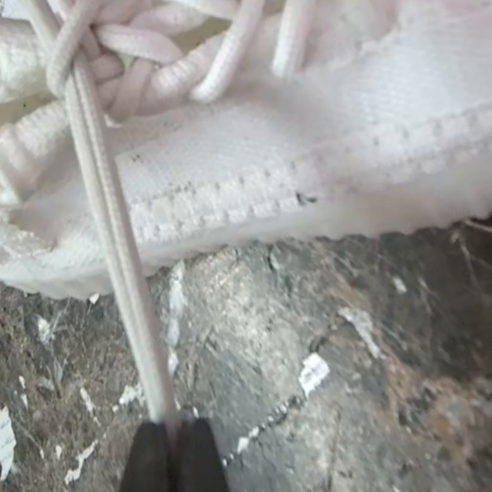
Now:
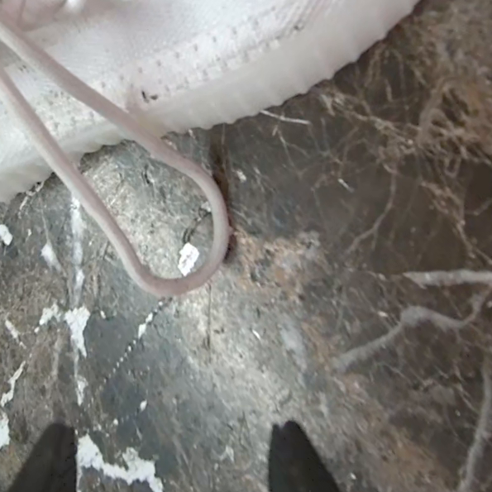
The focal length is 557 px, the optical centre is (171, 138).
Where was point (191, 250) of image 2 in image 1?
[318, 364]
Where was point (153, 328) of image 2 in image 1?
[258, 446]
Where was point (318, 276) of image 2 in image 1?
out of view
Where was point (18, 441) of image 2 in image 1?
out of view
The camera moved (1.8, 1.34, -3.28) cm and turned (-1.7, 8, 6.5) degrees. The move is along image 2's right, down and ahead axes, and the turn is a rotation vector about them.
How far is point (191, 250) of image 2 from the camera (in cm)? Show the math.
In image 1: (318, 364)
Lens distortion: small, but non-square pixels can throw off triangulation
Estimated depth ≈ 19.1 cm
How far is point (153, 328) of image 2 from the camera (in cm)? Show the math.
In image 1: (258, 446)
Lens distortion: small, but non-square pixels can throw off triangulation
Estimated depth ≈ 20.0 cm
